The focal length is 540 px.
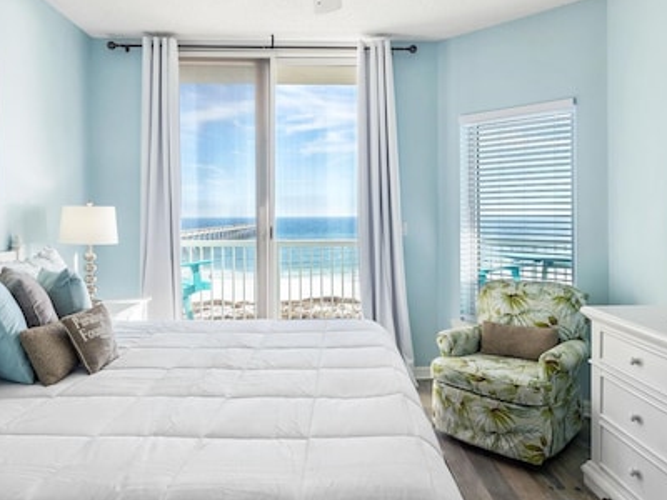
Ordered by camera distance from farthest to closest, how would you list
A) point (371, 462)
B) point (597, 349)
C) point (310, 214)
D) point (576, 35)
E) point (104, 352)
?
point (310, 214) → point (576, 35) → point (597, 349) → point (104, 352) → point (371, 462)

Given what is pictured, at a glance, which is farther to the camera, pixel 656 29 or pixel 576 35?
pixel 576 35

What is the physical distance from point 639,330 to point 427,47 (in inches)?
118

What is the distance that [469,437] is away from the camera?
9.65 ft

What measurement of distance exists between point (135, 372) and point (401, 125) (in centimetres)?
305

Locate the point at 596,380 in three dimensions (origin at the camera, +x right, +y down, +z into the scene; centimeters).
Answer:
(127, 63, 256)

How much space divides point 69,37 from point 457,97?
2.89 metres

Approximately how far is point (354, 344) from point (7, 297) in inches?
54.0

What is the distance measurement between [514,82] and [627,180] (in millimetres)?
1093

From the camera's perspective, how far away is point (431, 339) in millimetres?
4403

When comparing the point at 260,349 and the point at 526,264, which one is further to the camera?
the point at 526,264

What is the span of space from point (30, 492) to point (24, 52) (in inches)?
120

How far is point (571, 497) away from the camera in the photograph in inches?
97.2

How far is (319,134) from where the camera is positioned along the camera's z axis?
14.5 feet

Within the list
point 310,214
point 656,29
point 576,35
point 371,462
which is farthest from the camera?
point 310,214

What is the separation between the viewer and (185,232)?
4367mm

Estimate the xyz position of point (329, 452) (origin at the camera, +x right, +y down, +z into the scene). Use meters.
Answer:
(-0.01, 0.50, 1.31)

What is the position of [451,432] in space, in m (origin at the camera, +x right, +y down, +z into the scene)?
(0.67, 1.05, 3.03)

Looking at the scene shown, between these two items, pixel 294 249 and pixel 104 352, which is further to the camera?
pixel 294 249

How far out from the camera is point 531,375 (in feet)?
9.30

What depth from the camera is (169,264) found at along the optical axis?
4167 mm

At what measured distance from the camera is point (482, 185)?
13.5ft

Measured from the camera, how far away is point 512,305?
346 centimetres
